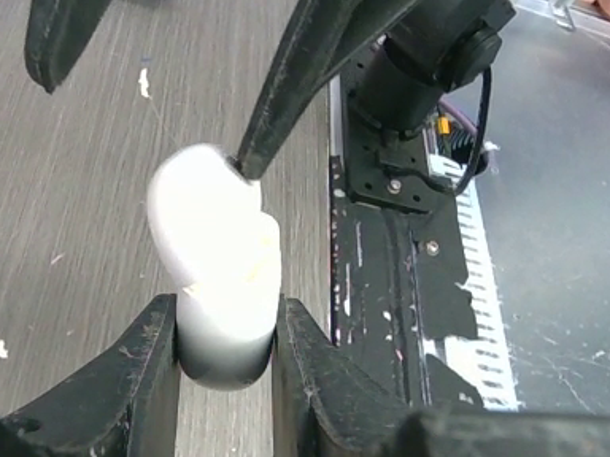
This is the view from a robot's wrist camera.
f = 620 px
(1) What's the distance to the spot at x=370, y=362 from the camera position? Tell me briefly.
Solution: The spot at x=370, y=362 appears at a camera distance of 0.398 m.
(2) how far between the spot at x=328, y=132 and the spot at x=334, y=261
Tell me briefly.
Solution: Taking depth into account, the spot at x=328, y=132 and the spot at x=334, y=261 are 0.123 m apart.
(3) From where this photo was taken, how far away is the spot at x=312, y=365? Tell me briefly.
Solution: Along the camera's viewing axis, the spot at x=312, y=365 is 0.099 m out.
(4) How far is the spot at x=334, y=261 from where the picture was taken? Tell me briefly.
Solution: Along the camera's viewing axis, the spot at x=334, y=261 is 0.436 m out.
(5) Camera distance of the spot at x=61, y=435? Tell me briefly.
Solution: In camera coordinates, the spot at x=61, y=435 has a depth of 0.065 m.
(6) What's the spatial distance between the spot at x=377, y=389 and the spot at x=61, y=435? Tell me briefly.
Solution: The spot at x=377, y=389 and the spot at x=61, y=435 sit about 0.046 m from each other.
